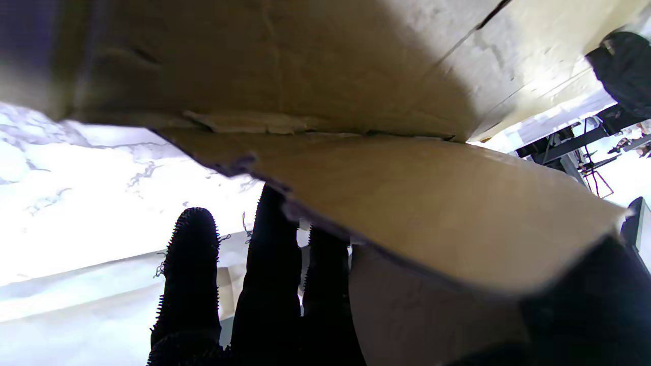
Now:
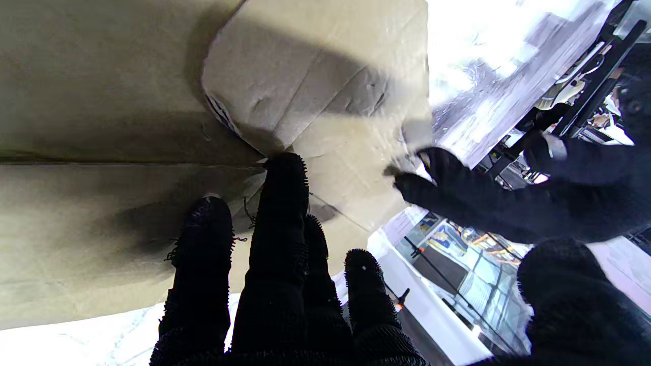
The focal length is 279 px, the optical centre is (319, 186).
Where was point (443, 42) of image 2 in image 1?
out of view
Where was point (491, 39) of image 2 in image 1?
out of view
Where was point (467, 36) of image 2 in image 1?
out of view
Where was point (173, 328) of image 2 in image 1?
on the gripper
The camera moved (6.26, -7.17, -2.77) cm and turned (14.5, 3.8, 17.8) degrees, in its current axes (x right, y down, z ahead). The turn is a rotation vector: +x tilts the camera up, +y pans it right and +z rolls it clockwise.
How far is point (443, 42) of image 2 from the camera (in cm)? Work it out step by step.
Same point in image 1: out of view, so can't triangulate
Depth by eye ≈ 16.1 cm
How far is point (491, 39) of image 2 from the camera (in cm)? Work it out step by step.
Same point in image 1: out of view, so can't triangulate
Depth by eye ≈ 20.4 cm
